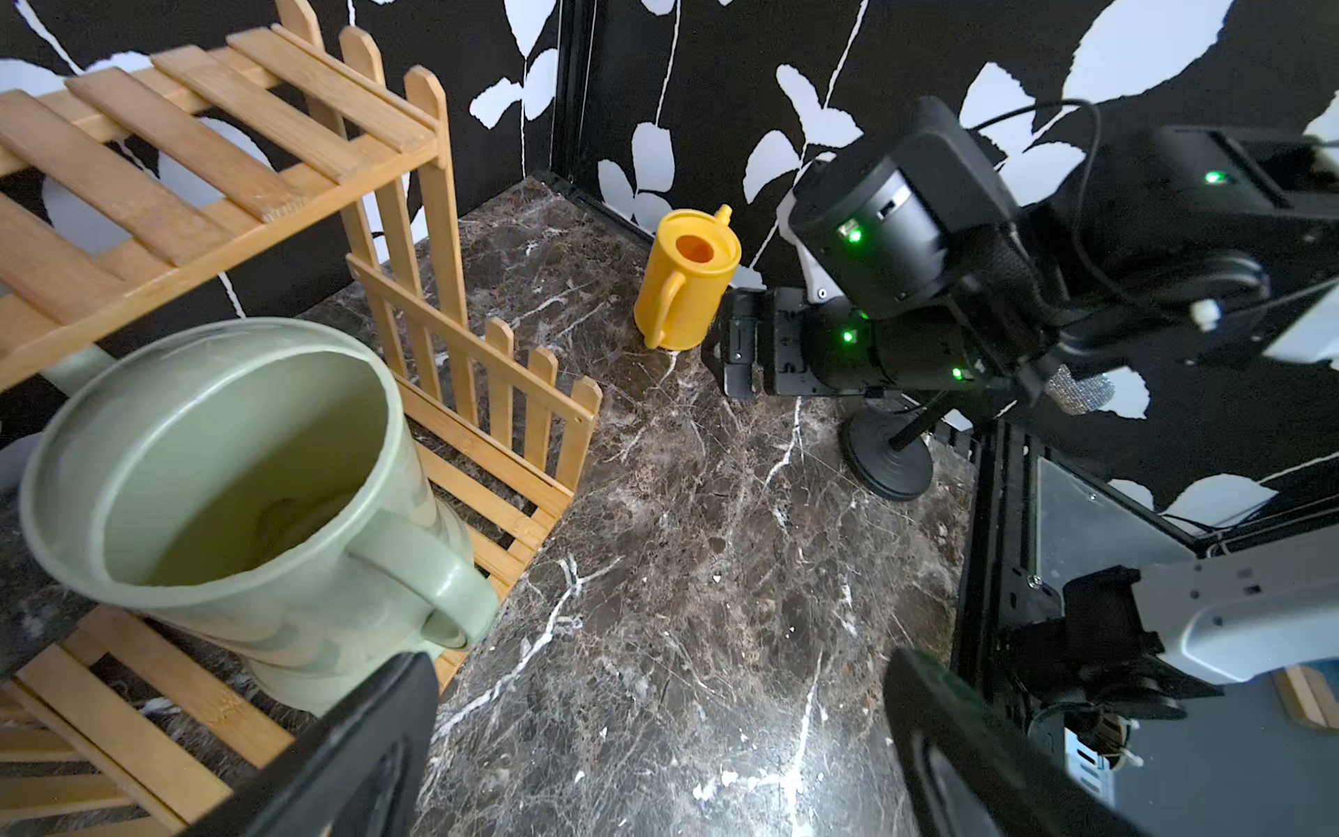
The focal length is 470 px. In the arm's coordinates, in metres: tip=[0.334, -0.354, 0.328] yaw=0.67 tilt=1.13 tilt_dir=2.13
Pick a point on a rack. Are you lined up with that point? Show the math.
Rack: pixel (132, 109)
Spot straight below the gripper: (561, 750)
Offset right in the image ≈ -0.202 m
Offset up in the image ≈ 0.175 m
Image right, in the arm's axes = (cos(yaw), sin(yaw)) = (cos(0.67), sin(0.67)) = (0.784, 0.621)
Image up, in the arm's axes = (-sin(yaw), cos(yaw)) = (-0.621, 0.784)
Move = offset right × image right + offset up × image up = -0.202 × (0.784, 0.621) + 0.175 × (-0.621, 0.784) = (-0.267, 0.012) m
Target = tip + move = (0.334, -0.354) + (-0.267, 0.012) = (0.067, -0.342) m
Distance to move = √((-0.267)² + 0.012²) = 0.267 m
Lined up (within 0.02 m)? 0.267 ≥ 0.02, so no
